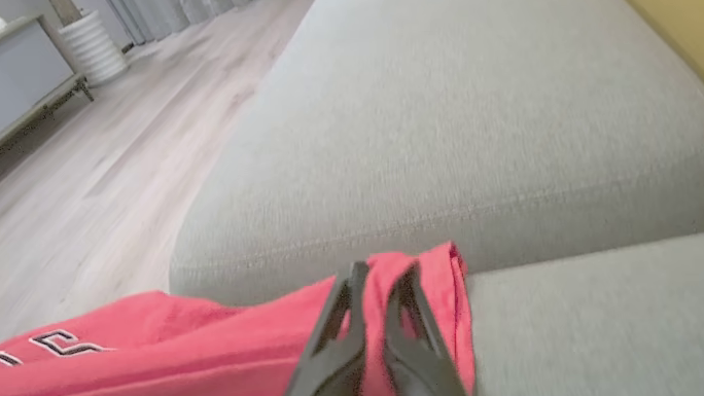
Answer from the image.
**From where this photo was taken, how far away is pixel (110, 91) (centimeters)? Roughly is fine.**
287

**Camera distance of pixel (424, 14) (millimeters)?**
717

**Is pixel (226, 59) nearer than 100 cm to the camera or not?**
No

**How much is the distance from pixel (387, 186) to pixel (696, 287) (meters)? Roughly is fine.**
0.25

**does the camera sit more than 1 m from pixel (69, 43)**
Yes

